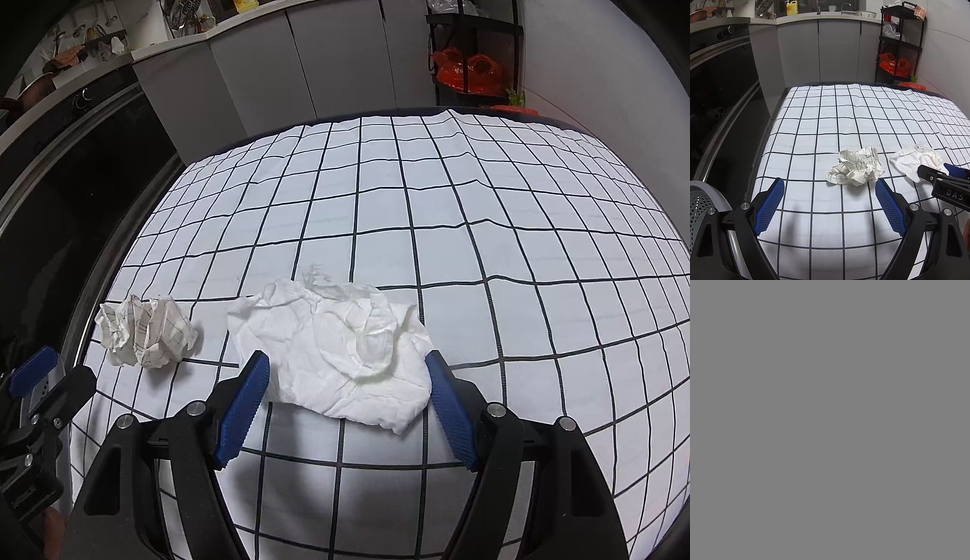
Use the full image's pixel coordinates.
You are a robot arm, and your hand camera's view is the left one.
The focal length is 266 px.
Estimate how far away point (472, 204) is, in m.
0.171
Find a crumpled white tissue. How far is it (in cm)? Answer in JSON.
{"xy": [341, 345], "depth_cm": 11.8}
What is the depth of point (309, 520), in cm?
8.9
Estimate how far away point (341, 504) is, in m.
0.093
